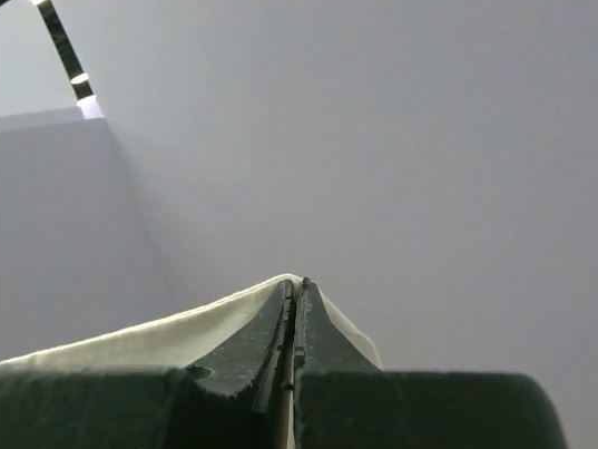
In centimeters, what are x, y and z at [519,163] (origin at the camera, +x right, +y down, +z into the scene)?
(32.8, -9.1, 64.0)

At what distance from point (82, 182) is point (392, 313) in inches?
28.92

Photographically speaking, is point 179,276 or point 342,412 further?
point 179,276

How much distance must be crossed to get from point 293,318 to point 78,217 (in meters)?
0.98

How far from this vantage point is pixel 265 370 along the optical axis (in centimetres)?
7.8

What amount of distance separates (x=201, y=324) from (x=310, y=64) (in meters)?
0.66

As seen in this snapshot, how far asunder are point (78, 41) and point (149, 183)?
35.5 cm

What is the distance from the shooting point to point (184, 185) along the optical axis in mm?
999

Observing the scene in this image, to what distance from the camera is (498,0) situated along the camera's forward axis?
0.59 meters

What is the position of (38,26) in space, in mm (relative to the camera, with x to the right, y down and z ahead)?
(-622, -473, 1068)

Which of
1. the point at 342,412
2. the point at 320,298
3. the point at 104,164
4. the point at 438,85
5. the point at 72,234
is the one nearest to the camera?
the point at 342,412

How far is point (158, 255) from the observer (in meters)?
1.12

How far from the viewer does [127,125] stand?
102.9 cm

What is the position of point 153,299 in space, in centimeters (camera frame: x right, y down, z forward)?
(-36.7, 18.8, 110.7)

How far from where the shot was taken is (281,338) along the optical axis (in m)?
0.10

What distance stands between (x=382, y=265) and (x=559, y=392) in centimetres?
36.9

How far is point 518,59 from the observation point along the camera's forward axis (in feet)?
1.97

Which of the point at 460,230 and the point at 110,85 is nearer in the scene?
the point at 460,230

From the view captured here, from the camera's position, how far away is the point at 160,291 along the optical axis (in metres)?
1.13

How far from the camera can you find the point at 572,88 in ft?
1.90

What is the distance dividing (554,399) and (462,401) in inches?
34.13

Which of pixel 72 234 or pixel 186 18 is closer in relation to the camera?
pixel 186 18

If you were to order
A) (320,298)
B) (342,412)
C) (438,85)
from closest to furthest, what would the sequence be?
(342,412), (320,298), (438,85)
